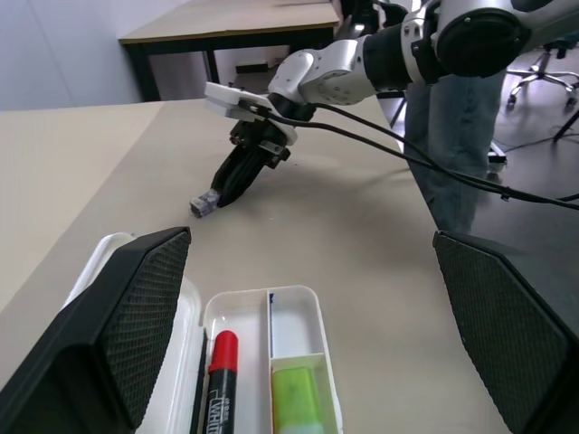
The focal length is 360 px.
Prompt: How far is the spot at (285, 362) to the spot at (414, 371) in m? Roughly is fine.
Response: about 0.08 m

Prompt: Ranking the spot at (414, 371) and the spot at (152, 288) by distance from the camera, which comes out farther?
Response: the spot at (414, 371)

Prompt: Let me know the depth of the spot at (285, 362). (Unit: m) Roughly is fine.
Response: about 0.23 m

